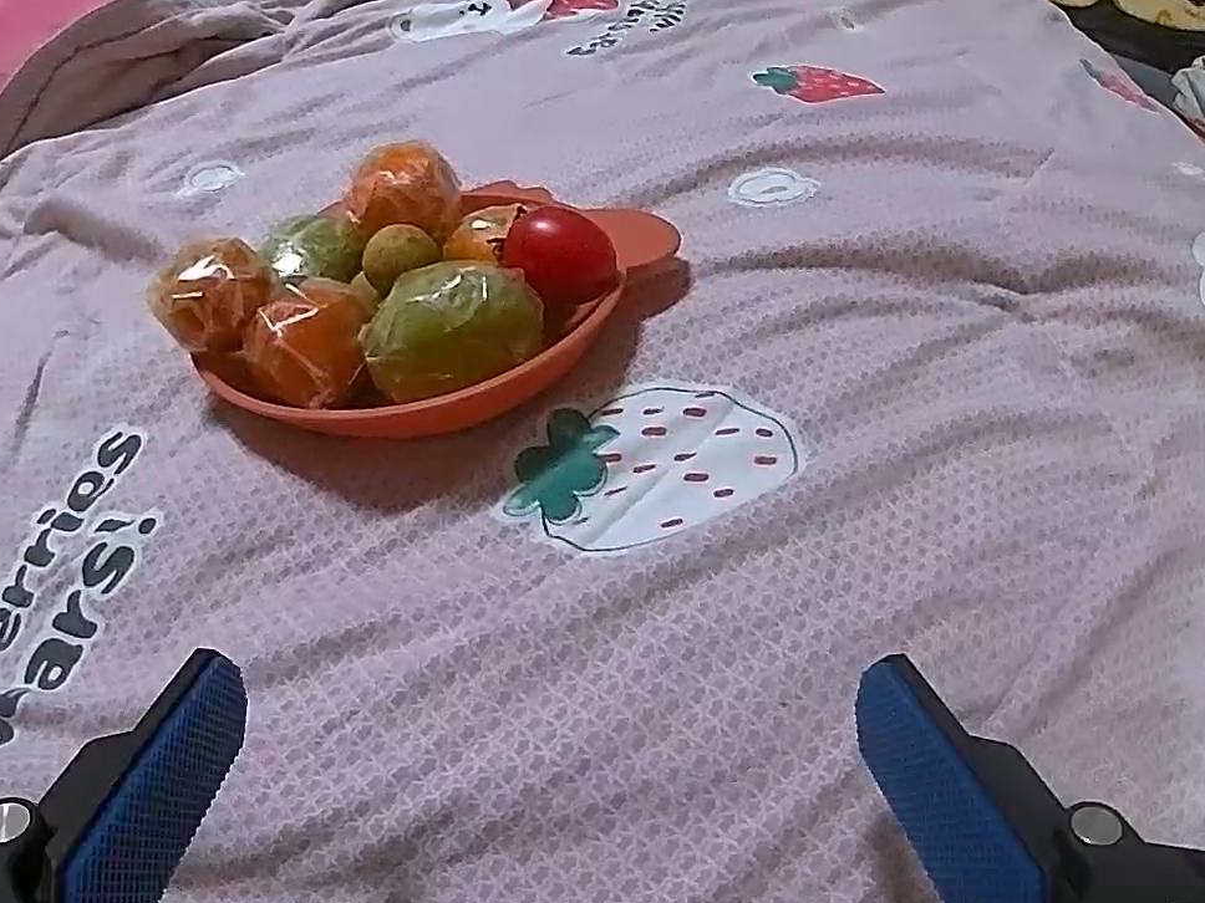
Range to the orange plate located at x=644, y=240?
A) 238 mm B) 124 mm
A
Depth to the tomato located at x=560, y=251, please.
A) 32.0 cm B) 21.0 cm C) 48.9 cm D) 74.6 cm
B
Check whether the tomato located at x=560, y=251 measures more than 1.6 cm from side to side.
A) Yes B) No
A
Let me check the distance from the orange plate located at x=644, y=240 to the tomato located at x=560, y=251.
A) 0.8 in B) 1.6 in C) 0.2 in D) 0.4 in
B
